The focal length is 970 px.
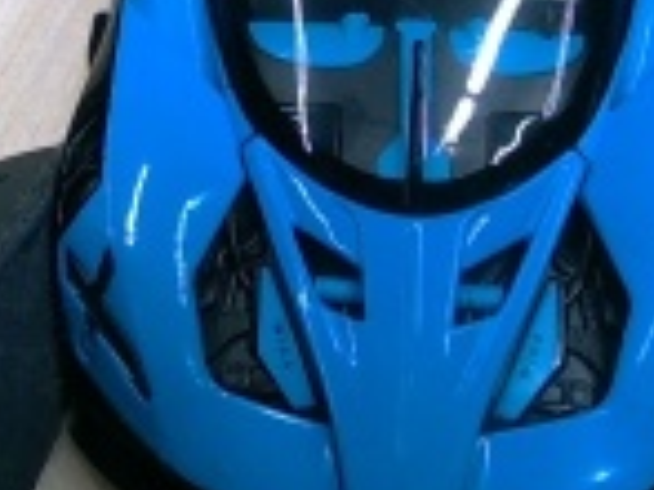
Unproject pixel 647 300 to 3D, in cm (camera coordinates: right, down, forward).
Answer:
(2.5, 0.4, 7.6)

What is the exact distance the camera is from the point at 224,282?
7.9 centimetres

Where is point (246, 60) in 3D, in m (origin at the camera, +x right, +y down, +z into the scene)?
(-0.007, -0.016, 0.084)

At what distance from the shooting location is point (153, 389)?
0.253ft

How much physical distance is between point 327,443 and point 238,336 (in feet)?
0.046

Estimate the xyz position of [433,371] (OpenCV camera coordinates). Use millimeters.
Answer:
(9, 10, 79)

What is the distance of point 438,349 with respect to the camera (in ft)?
0.251

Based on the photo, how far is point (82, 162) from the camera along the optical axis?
8.3 cm

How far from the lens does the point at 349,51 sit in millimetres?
84

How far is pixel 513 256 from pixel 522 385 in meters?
0.011

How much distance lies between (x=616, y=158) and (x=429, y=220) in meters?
0.017

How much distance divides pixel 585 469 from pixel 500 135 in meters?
0.029

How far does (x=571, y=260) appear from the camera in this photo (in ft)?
0.256

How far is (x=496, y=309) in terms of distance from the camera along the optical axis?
0.077m

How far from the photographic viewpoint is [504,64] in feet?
0.272

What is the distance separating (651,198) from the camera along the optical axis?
3.10 inches

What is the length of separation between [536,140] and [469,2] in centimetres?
1.4
